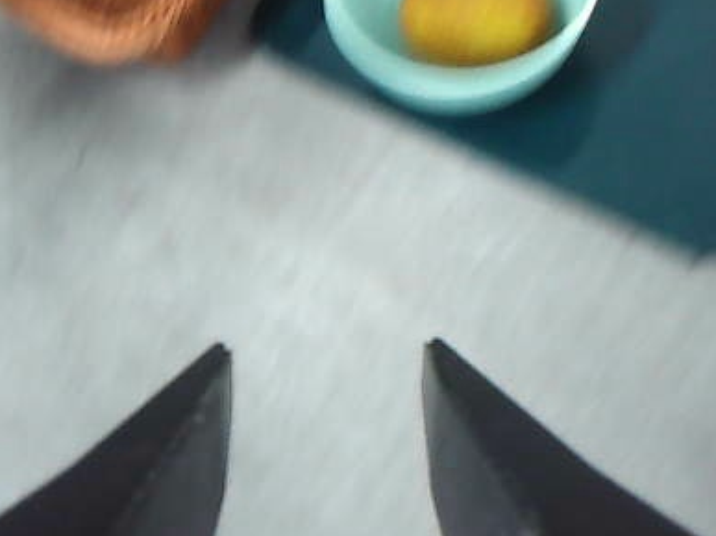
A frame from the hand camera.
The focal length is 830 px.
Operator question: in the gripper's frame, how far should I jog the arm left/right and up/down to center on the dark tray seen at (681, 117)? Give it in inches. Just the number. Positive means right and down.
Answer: 6.3, 1.6
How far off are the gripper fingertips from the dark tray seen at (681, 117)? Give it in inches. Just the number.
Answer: 11.8
